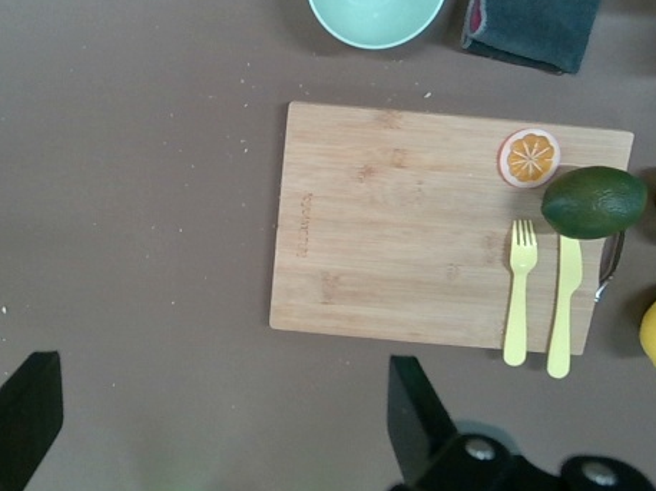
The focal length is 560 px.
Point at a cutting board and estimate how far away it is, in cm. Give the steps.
Pixel: (407, 222)
Edges: (439, 343), (460, 117)
Apparent span = √((460 − 439)² + (343 − 117)²) = 227 px
Physical span ≈ 23.6 cm
Distance from the camera = focal length × physical span / apparent span = 560 × 23.6 / 227 = 58.2 cm
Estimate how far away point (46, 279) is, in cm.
59.3
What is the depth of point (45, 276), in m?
0.592
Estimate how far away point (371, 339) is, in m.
0.589
